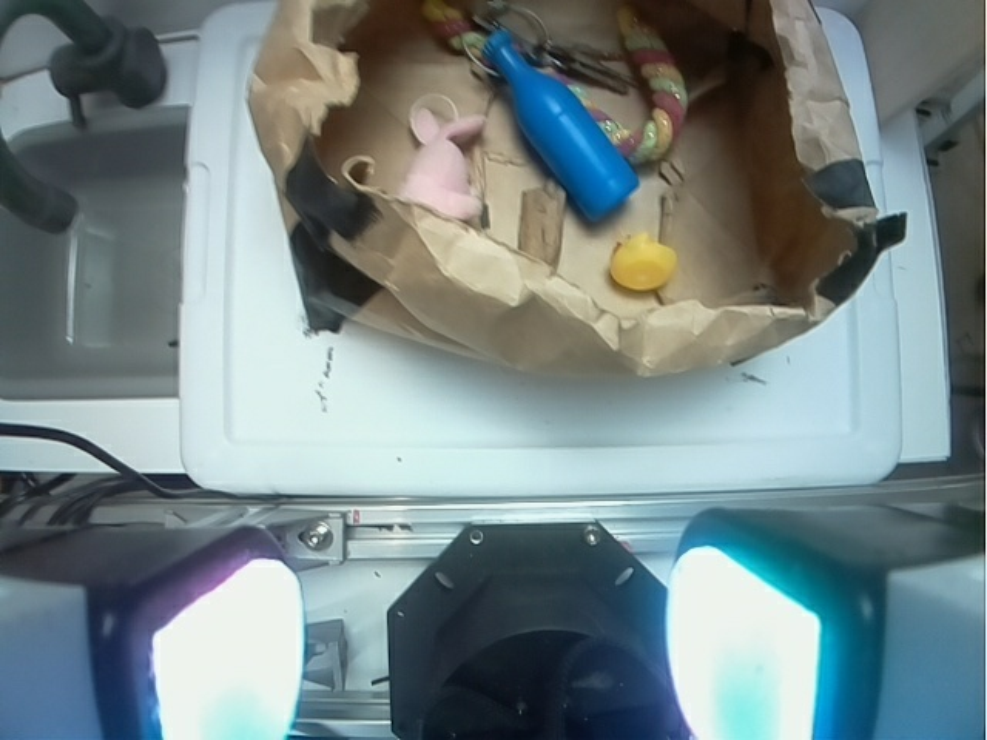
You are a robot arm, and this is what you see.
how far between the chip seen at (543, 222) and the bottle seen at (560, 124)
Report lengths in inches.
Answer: 2.0in
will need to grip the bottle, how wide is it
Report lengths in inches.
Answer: 1.3in
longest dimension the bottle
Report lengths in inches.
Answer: 4.4in
